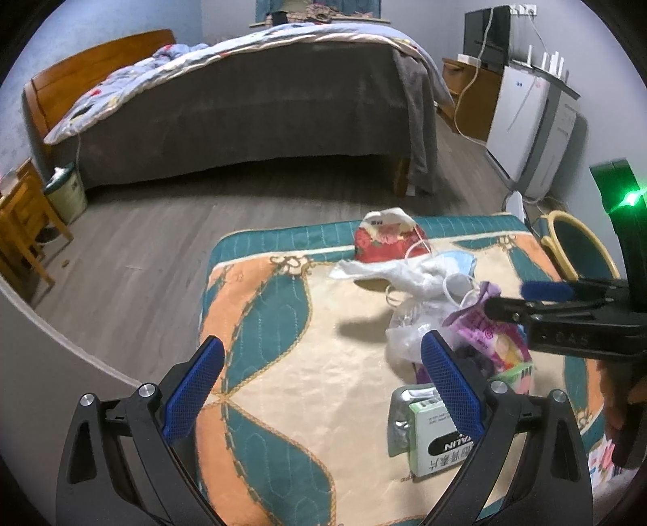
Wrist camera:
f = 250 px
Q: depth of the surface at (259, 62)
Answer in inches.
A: around 19.9 in
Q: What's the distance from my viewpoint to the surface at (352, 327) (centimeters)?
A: around 24.8 cm
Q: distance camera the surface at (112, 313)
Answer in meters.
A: around 0.497 m
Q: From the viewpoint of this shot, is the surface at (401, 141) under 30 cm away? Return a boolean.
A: false
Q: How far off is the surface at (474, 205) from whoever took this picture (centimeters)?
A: around 76.0 cm
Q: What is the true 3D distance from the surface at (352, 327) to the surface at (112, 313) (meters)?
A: around 0.670 m
